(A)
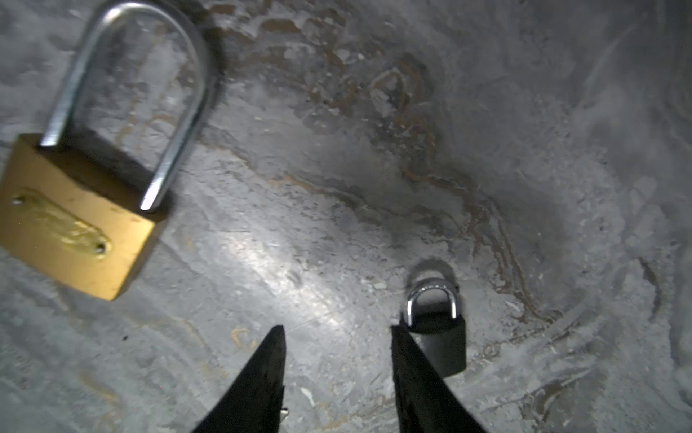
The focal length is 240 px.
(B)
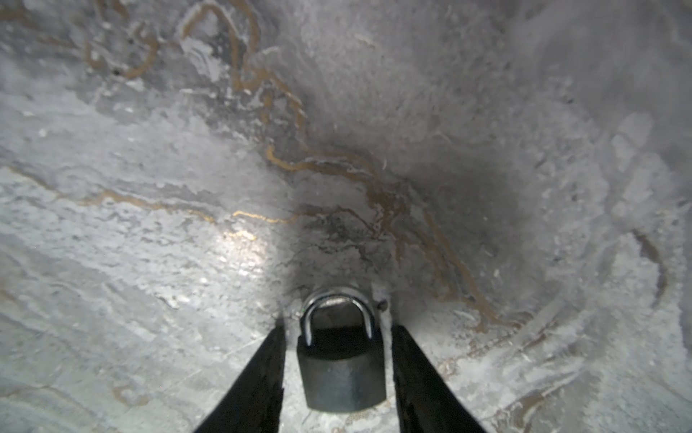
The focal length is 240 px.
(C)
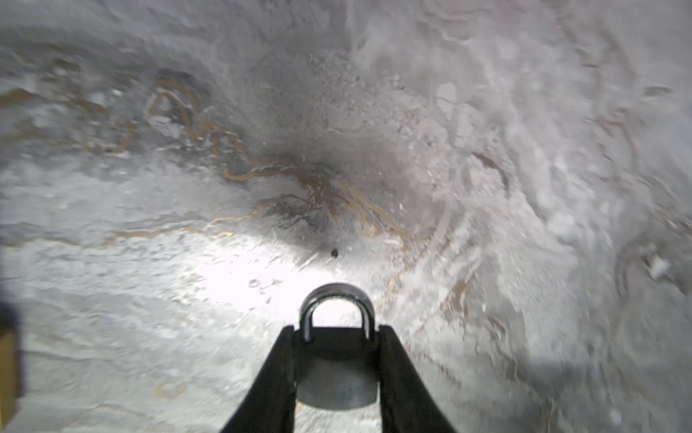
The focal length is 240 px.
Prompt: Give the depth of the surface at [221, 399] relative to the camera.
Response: 0.143 m.

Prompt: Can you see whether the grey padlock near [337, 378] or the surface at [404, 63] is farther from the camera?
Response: The surface at [404, 63].

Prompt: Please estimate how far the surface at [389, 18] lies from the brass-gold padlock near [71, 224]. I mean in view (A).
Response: 0.149 m.

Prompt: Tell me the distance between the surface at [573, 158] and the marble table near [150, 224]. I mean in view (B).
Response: 0.139 m.

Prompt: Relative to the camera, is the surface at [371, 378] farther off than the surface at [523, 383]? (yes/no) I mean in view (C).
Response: No.

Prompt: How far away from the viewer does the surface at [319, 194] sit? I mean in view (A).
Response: 0.112 m.

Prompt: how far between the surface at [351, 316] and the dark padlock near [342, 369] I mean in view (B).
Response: 0.016 m.

